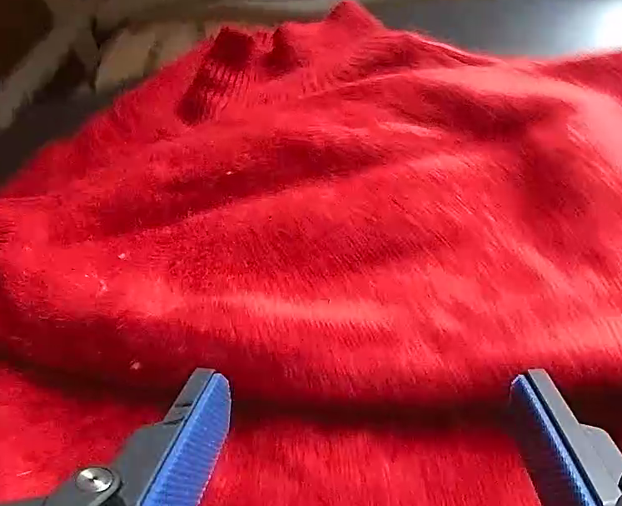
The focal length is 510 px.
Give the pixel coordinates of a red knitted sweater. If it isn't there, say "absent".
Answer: (369, 238)
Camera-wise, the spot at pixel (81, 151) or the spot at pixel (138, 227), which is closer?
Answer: the spot at pixel (138, 227)
